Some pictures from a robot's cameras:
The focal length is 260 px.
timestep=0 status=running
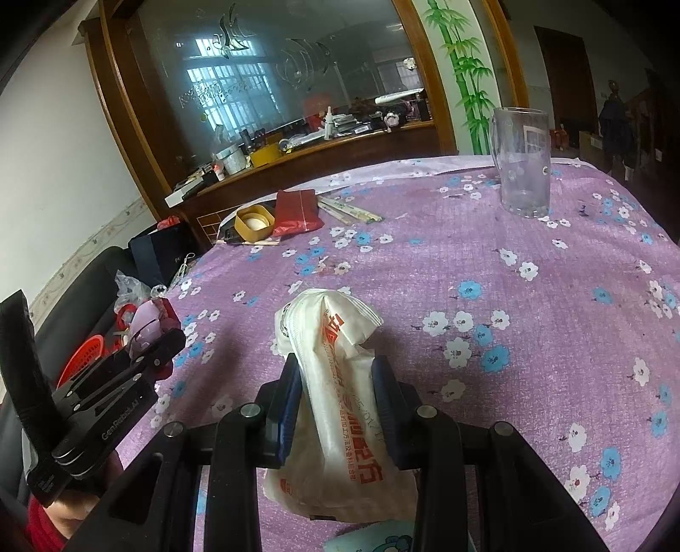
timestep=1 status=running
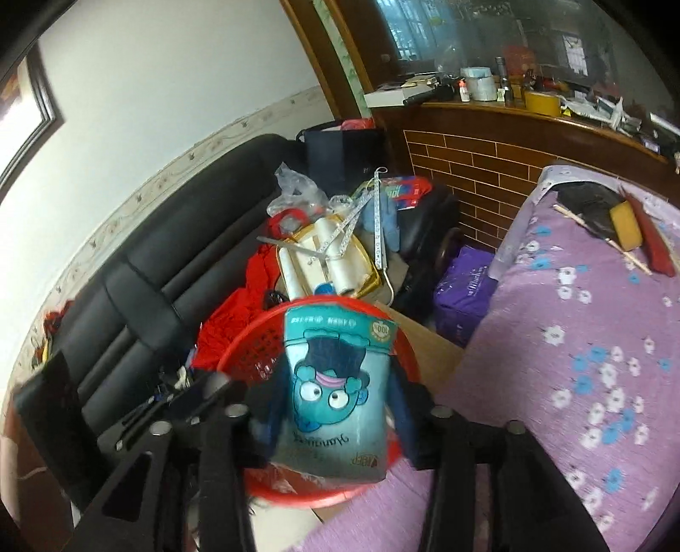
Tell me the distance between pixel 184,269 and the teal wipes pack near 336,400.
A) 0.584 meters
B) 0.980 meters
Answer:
B)
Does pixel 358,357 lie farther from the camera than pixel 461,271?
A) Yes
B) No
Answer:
B)
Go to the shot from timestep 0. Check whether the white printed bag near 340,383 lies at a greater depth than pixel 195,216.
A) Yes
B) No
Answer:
B)
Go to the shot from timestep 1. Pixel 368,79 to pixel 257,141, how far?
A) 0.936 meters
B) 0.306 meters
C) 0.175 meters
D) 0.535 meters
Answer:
D)
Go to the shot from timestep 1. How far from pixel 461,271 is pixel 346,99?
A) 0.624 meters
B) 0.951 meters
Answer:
B)
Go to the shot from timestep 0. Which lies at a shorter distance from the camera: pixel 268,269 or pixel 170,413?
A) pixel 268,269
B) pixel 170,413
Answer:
B)
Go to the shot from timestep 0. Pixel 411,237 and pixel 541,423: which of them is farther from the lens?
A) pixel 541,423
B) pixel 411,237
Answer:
B)
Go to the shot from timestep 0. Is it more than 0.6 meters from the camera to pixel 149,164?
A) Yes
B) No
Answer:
A)
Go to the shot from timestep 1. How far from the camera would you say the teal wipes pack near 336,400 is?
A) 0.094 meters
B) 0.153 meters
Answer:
A)
